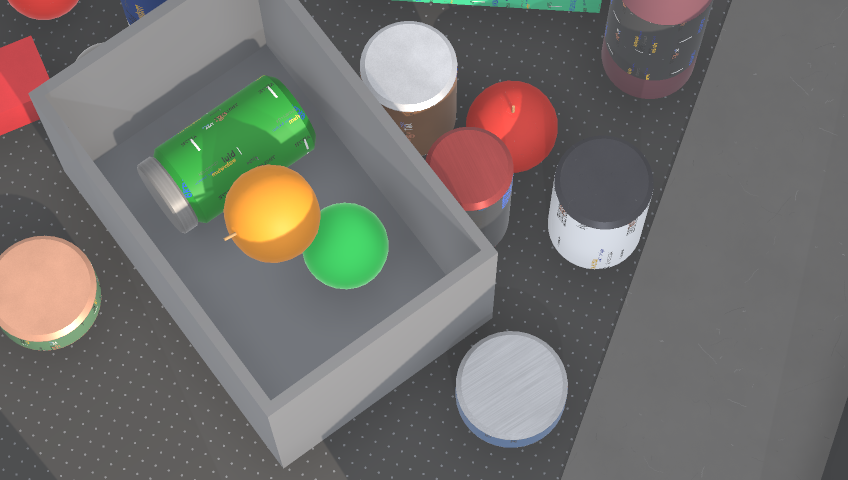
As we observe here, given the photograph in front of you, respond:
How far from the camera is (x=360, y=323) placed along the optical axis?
1.765m

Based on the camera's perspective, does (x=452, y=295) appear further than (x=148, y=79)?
No

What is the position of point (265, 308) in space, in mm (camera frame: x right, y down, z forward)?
(-124, 53, 1769)

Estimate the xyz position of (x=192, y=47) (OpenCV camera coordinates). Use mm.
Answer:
(-178, -148, 1745)

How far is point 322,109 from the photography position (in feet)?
5.902

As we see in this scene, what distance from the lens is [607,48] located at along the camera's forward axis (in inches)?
70.61

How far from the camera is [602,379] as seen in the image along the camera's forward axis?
2.450 meters

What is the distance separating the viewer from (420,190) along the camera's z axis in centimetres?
166.3

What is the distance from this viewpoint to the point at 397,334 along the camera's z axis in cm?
161.5

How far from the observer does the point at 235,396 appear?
1706 mm

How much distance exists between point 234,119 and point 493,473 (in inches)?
13.22

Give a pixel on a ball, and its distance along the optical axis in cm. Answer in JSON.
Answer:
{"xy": [347, 246], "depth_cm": 171.6}

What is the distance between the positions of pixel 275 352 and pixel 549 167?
0.865 feet

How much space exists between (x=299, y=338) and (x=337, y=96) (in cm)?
19.3

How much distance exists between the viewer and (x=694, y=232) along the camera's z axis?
2.500 m

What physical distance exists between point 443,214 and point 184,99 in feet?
0.942

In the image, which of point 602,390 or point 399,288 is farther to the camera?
point 602,390

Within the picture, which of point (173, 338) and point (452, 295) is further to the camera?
point (173, 338)
